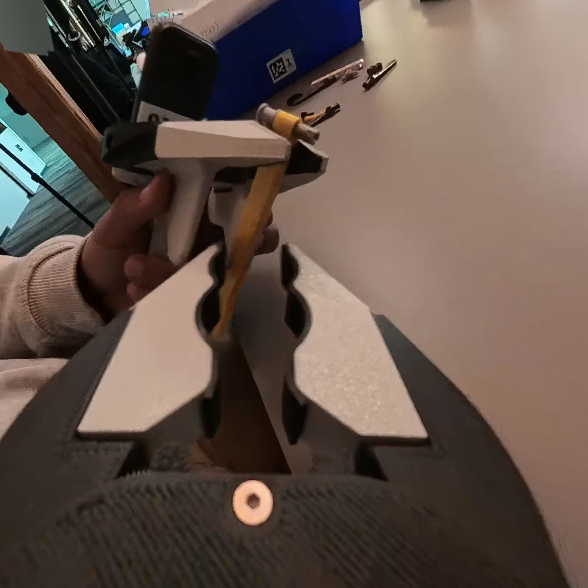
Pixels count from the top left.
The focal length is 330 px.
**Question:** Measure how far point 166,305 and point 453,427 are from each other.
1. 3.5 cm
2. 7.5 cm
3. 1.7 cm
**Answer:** 2

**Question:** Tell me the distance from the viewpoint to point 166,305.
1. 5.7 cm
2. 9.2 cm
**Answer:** 2

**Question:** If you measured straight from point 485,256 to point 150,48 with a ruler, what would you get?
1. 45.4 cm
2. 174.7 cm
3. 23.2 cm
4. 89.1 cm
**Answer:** 3

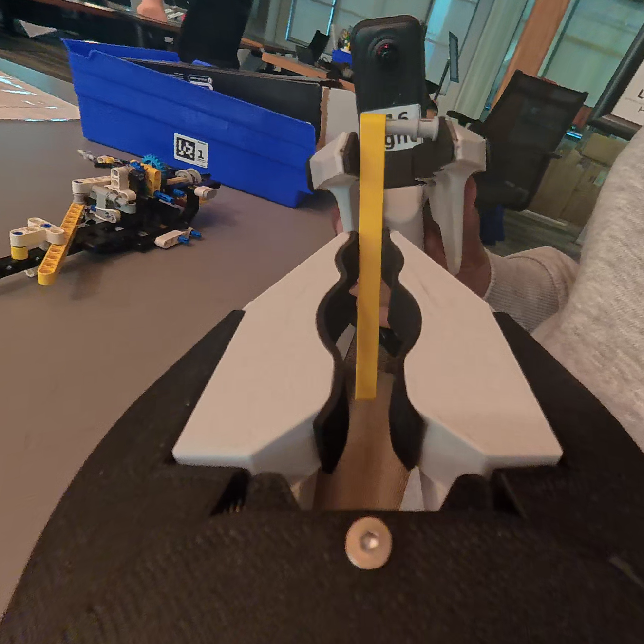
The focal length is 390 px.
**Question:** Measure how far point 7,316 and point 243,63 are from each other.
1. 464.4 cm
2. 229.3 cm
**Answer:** 1

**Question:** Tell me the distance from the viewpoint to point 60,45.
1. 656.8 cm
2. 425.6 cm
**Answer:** 2

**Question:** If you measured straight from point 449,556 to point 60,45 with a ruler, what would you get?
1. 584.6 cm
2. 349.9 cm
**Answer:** 1

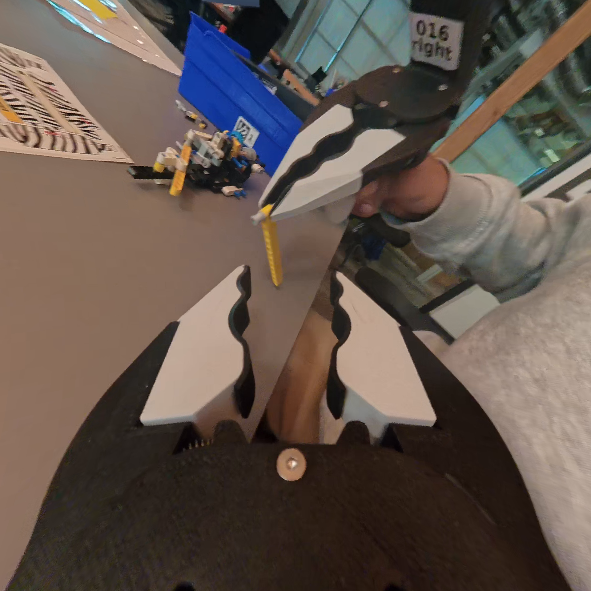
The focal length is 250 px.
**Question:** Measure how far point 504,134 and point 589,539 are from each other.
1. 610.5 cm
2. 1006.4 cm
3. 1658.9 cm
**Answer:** 1

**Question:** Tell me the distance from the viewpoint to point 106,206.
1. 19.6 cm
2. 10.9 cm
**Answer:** 1

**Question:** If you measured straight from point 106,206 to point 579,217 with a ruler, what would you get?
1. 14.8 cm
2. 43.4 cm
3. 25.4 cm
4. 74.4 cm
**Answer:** 2

